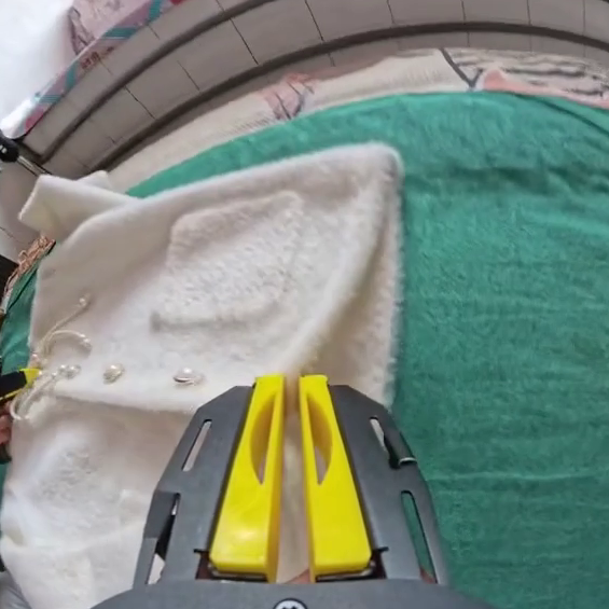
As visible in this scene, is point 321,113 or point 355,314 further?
point 321,113

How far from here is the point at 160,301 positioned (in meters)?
0.381

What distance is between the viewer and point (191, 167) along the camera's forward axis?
1.788 feet

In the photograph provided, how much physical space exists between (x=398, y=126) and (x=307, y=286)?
0.889 feet

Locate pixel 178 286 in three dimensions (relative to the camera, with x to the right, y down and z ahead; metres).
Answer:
(-0.162, -0.029, 0.377)

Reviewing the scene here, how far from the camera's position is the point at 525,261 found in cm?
24.5

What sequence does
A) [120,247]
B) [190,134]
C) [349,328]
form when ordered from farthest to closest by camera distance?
1. [190,134]
2. [120,247]
3. [349,328]

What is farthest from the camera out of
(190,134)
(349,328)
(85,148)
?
(85,148)

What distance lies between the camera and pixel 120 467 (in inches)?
11.33

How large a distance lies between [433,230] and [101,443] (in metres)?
0.470

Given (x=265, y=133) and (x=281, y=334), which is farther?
(x=265, y=133)

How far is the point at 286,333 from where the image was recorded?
281mm

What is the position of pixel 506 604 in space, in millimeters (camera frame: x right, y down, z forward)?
(158, 205, 115)

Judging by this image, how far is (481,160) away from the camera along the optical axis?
1.024ft

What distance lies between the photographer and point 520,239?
25.8 centimetres

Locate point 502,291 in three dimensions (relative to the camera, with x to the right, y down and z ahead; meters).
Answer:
(0.174, -0.020, 0.239)

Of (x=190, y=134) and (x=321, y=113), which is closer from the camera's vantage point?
(x=321, y=113)

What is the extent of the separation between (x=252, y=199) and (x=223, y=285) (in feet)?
0.401

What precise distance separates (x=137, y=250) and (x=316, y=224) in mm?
294

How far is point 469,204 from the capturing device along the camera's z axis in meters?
0.297

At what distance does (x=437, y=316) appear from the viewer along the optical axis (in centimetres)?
24.5

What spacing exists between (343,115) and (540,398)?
0.448m

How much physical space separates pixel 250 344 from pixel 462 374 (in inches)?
7.70
